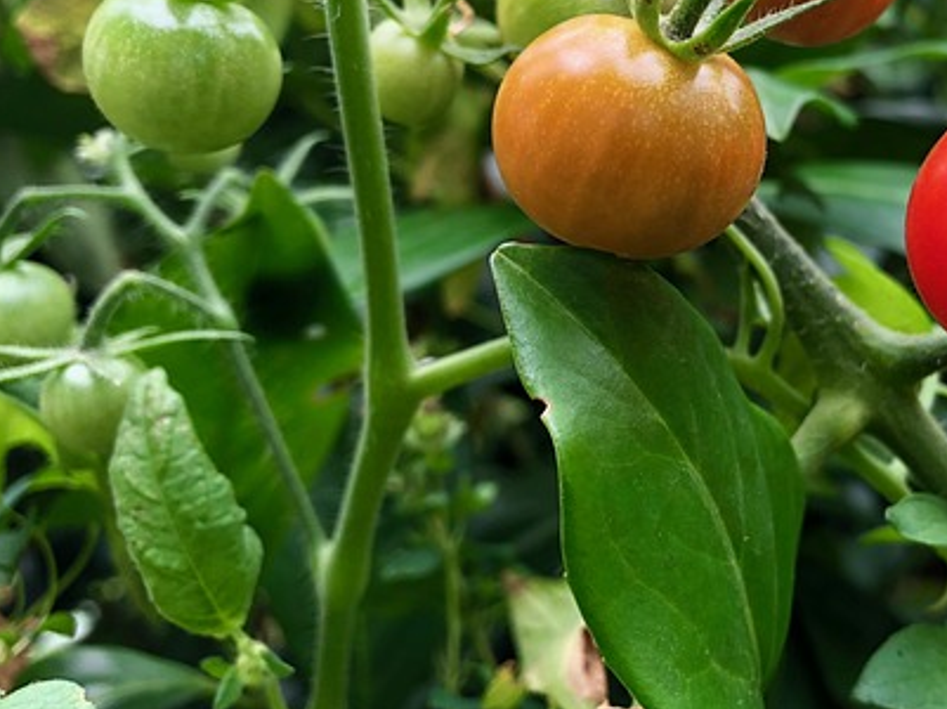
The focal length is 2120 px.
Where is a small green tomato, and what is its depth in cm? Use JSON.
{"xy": [86, 405], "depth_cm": 27.1}
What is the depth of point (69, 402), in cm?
27.1
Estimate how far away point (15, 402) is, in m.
0.29
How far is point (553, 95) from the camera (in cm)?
22.9
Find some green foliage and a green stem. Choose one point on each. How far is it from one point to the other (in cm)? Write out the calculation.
Green foliage: pixel (180, 516), depth ≈ 25.8 cm
Green stem: pixel (234, 348), depth ≈ 29.2 cm
Offset across the image ≈ 1.8 cm
Depth offset = 29.2 - 25.8 = 3.4 cm
Distance = sqrt(offset across the image^2 + depth offset^2) = sqrt(1.8^2 + 3.4^2) = 3.8 cm
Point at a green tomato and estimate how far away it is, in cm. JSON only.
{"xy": [180, 69], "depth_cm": 24.7}
